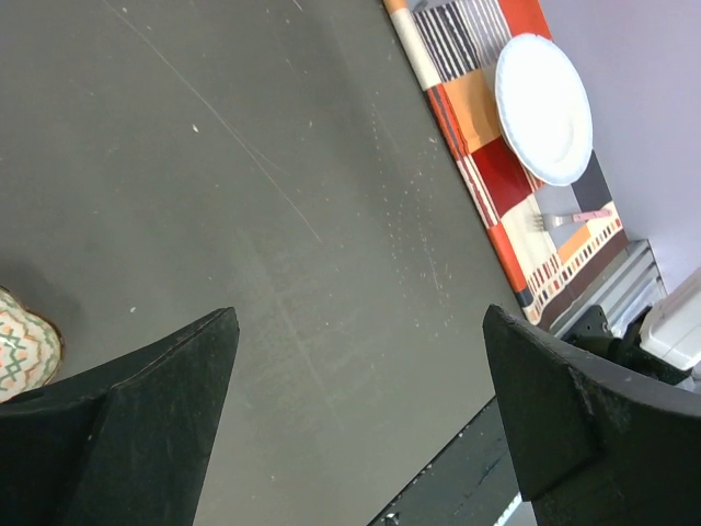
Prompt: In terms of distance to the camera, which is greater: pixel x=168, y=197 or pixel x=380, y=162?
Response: Pixel x=380, y=162

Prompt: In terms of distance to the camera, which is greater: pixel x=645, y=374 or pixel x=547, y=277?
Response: Pixel x=547, y=277

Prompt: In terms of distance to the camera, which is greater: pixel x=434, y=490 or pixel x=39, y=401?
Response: Pixel x=434, y=490

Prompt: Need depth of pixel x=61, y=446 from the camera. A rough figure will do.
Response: Approx. 0.06 meters

